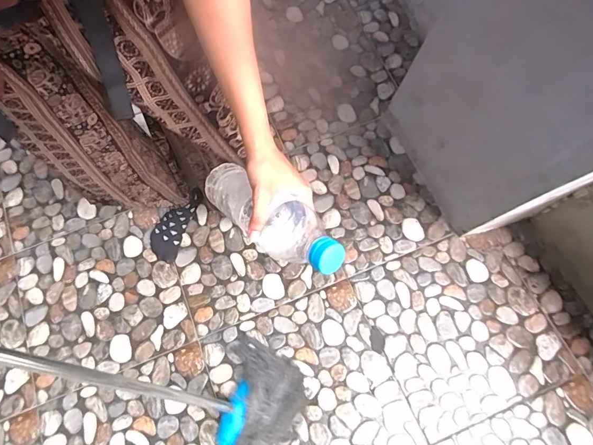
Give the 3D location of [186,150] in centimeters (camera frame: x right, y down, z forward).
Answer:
(-20.7, -13.4, 69.4)

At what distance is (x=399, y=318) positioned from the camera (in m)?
0.921

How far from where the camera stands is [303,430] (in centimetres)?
82.0

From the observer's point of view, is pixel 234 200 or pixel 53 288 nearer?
pixel 234 200

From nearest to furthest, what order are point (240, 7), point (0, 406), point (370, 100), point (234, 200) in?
point (240, 7)
point (234, 200)
point (0, 406)
point (370, 100)

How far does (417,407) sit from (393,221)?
1.453 feet

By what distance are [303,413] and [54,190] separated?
87.2 cm

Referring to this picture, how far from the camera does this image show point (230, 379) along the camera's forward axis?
2.801 feet

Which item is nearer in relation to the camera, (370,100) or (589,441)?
(589,441)

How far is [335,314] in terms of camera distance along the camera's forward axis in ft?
3.016

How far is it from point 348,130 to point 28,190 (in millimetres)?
927

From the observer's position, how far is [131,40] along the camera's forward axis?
0.405 meters

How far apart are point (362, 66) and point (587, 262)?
79.3 centimetres

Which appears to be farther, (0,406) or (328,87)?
(328,87)

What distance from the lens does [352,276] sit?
3.148ft

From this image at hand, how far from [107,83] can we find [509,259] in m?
0.963

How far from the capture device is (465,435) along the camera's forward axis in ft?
2.742

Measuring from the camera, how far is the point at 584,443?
0.832 meters

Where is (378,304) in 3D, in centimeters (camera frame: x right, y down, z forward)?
(19.8, 19.9, 93.5)

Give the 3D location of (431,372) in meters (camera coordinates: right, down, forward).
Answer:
(0.304, 0.340, 0.879)

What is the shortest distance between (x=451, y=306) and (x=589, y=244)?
307 mm

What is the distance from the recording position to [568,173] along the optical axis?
64.9 cm

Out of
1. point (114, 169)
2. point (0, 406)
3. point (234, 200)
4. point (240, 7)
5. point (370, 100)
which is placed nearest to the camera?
point (240, 7)
